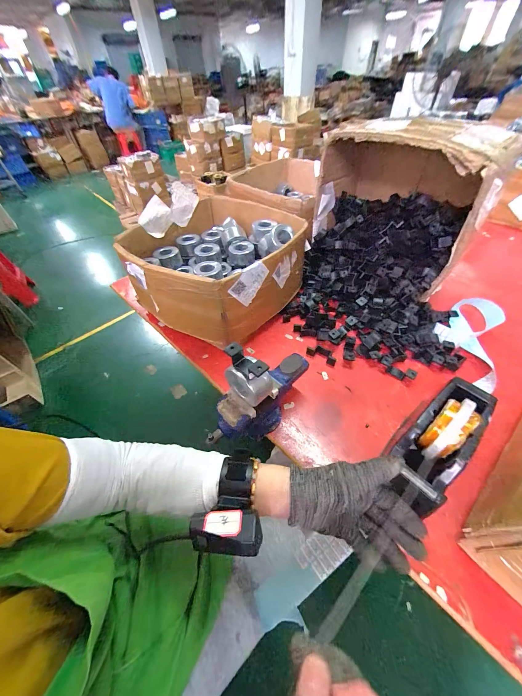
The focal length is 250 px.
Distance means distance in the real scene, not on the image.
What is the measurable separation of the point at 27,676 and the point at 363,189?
98.2cm

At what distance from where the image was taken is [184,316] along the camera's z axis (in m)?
0.503

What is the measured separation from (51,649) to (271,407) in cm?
32.1

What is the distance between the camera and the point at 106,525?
1.207 feet

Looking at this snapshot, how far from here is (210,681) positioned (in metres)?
0.329

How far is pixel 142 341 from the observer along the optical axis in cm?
158.1

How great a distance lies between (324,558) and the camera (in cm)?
32.7

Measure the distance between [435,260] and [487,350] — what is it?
0.722 feet

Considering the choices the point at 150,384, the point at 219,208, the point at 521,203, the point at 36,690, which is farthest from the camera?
the point at 150,384

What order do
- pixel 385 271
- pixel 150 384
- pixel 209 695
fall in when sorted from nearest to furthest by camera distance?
pixel 209 695 < pixel 385 271 < pixel 150 384

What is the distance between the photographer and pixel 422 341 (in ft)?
1.660

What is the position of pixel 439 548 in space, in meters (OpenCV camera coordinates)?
(0.222, 0.249, 0.306)

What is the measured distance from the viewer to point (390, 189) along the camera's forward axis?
0.703m

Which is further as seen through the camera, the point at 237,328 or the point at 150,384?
the point at 150,384

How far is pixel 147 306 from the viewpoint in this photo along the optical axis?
60.3 cm

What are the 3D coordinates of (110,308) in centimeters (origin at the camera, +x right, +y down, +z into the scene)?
(-138.4, -36.5, 225.8)

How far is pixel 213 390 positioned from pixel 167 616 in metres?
1.086

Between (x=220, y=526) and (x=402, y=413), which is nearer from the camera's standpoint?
(x=220, y=526)

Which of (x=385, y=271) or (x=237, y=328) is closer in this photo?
(x=237, y=328)

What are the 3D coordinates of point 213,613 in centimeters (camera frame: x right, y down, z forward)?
(-6.7, 37.7, 35.0)

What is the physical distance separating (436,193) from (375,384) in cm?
62.2

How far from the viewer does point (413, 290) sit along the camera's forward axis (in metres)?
0.542

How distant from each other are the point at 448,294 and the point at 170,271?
0.648m
